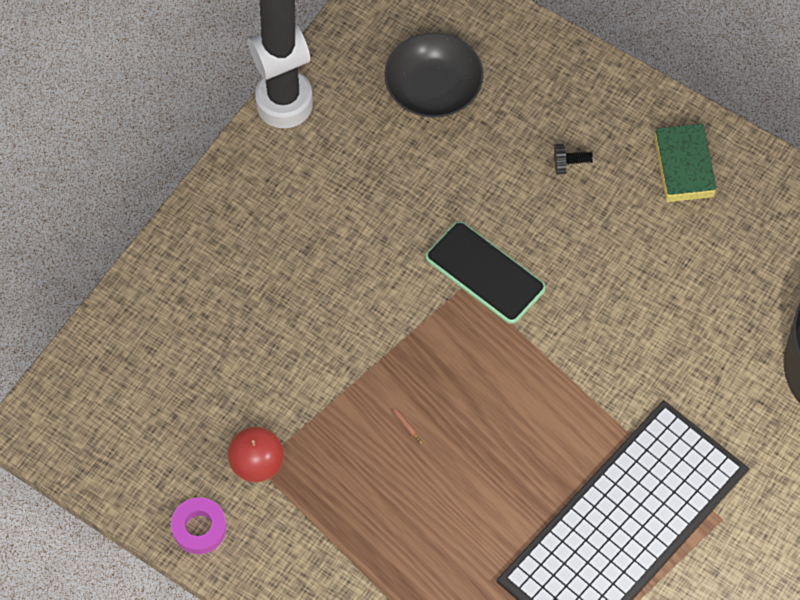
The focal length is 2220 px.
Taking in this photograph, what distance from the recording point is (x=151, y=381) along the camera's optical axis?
266.3cm

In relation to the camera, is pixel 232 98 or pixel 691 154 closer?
pixel 691 154

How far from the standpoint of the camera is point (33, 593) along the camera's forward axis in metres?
3.190

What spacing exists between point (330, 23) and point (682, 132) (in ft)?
1.573

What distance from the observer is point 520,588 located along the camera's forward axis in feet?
8.301

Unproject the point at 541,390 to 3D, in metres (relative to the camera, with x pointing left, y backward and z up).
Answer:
(-0.169, -2.651, -0.108)

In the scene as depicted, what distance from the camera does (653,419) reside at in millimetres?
2619

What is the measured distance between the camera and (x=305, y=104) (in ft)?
9.149

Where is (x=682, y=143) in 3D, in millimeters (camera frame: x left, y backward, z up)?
(-353, -2770, 195)

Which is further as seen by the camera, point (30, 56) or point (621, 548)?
point (30, 56)

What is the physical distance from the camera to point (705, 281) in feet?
8.905

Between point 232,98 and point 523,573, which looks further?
point 232,98

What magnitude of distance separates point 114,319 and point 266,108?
0.331m

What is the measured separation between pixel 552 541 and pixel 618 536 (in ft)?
0.250

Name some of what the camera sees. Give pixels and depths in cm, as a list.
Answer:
- keyboard [628, 515]: 256.7 cm

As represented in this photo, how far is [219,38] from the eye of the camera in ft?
11.786

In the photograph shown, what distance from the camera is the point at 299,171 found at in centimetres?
278.5

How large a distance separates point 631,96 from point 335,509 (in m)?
0.670
